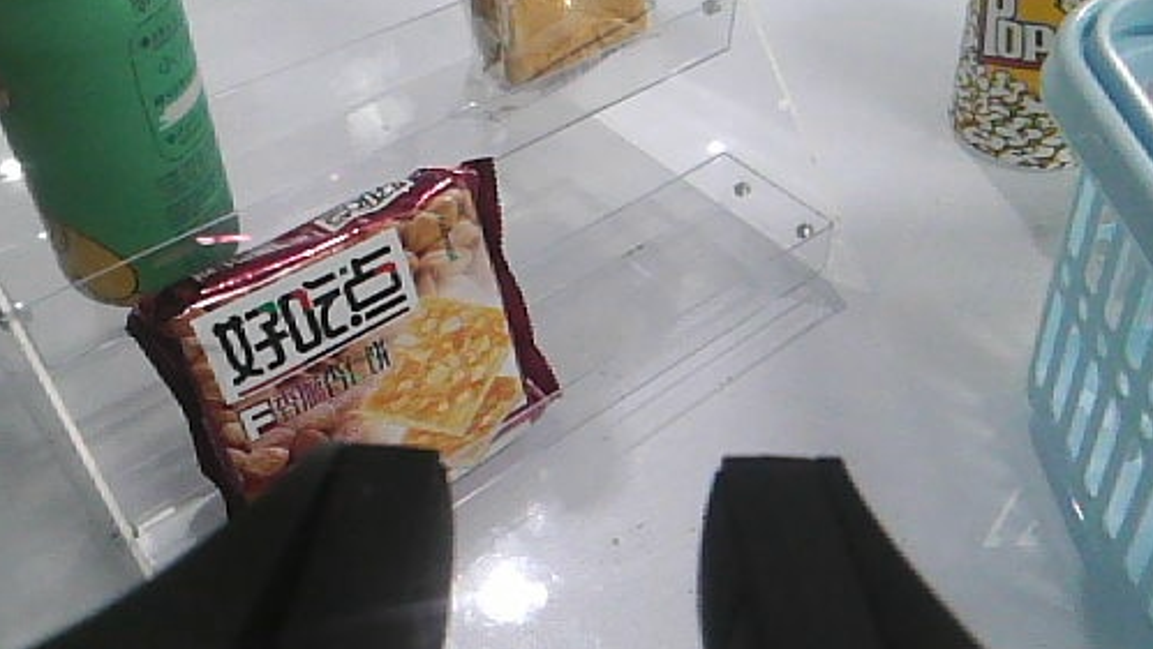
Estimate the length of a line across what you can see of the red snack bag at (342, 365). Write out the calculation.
Physical size ≈ 13.6 cm
Endpoints: (194, 436), (514, 285)
Size in the image = √((514 − 194)² + (436 − 285)²) = 354 px
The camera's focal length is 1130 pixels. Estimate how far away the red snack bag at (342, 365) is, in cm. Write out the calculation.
Depth = focal length × physical size / size in the image = 1130 × 13.6 / 354 = 43.4 cm
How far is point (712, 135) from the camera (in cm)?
66.7
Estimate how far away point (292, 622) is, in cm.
8.8
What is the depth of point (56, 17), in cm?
34.1
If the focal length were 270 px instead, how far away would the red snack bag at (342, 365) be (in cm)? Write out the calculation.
Depth = focal length × physical size / size in the image = 270 × 13.6 / 354 = 10.4 cm
